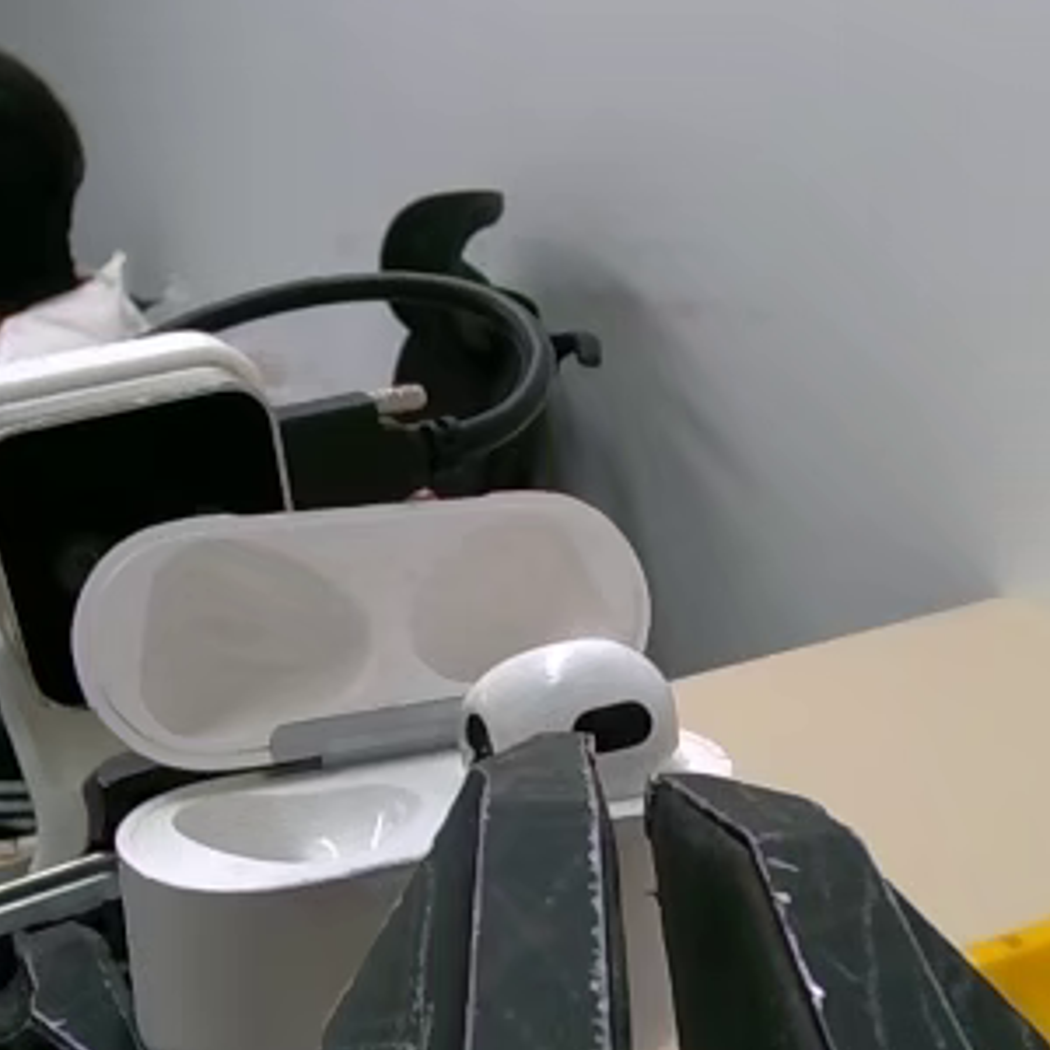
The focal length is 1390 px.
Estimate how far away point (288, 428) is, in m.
0.211
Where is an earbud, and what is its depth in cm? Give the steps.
Pixel: (596, 691)
Opposite edges: (477, 683), (676, 738)
Span in pixels = √((676 - 477)² + (738 - 683)²) = 206 px
Physical span ≈ 2.3 cm
Distance from the camera = focal length × physical span / span in pixels = 1390 × 2.3 / 206 = 15.5 cm
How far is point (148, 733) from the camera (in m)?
0.172
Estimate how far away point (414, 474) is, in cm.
22.7
